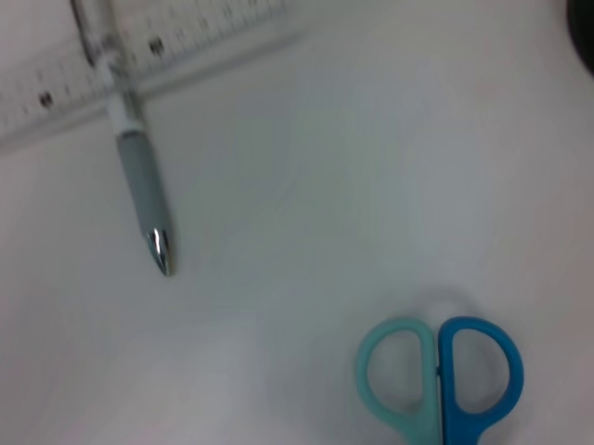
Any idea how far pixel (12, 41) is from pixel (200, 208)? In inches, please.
4.4

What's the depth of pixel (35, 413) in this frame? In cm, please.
21.2

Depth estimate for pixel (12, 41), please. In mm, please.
240

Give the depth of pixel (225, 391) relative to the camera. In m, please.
0.205

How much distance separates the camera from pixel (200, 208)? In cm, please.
21.8

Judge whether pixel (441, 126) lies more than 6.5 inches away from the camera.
Yes.

